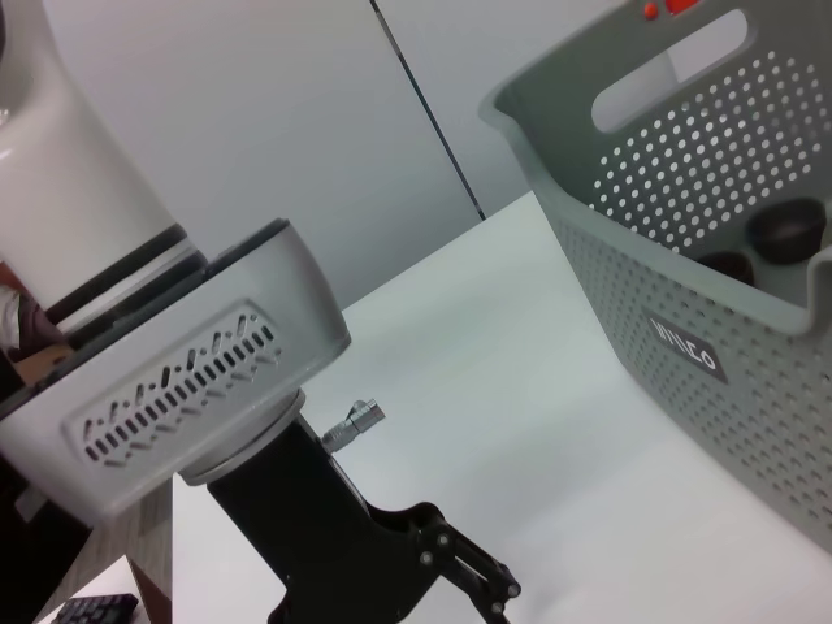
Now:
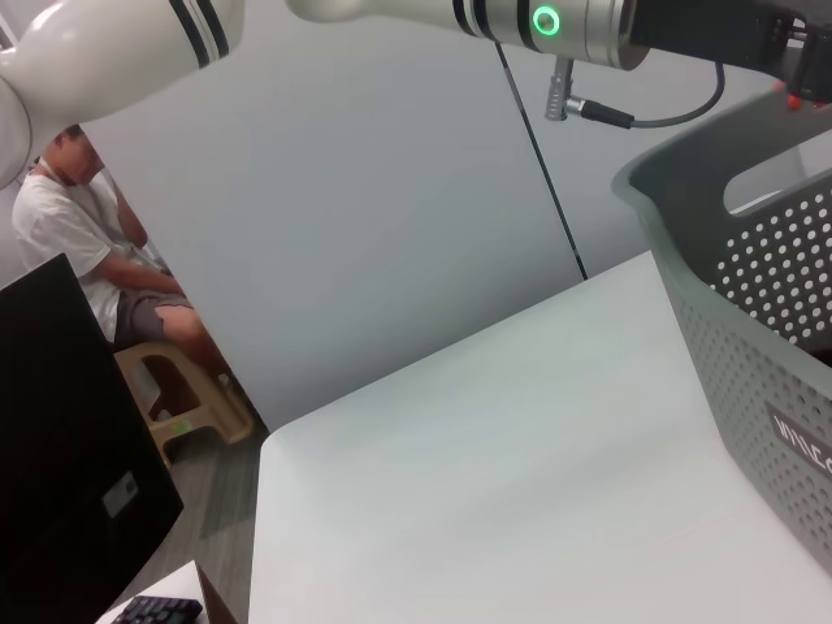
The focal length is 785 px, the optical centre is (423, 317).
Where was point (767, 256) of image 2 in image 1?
[641, 170]
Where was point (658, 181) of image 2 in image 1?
[523, 102]
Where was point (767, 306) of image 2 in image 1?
[647, 219]
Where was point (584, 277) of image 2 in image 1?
[482, 217]
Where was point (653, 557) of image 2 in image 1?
[561, 476]
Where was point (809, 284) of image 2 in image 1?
[685, 193]
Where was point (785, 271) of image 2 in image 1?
[660, 182]
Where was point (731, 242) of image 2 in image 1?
[604, 159]
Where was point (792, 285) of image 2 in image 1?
[668, 196]
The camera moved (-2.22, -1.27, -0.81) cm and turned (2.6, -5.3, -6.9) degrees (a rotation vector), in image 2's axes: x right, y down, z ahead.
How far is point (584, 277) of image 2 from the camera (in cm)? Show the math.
Match in image 1: (482, 217)
Lens distortion: small
Without the rotation = (482, 217) rotated by (-2.6, 5.3, 6.9) degrees = (565, 264)
Shift in x = 565 - 584 = -19 px
Pixels from centre = 565 - 423 = 142 px
Depth = (focal length * move right - pixels from centre * move ahead) / shift = (785 * (-2.22) - 142 * (-0.81)) / (-19) = (-1742.7 - (-115.02)) / (-19) = -1627.68 / (-19) = 85.7 cm
